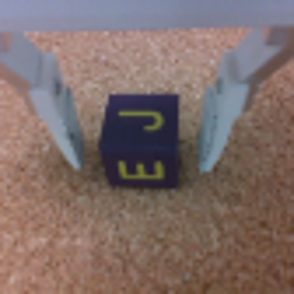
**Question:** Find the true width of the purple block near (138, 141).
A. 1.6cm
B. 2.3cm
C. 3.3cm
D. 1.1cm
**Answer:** C. 3.3cm

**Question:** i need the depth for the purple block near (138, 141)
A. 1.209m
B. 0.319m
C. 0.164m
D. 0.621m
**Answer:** C. 0.164m

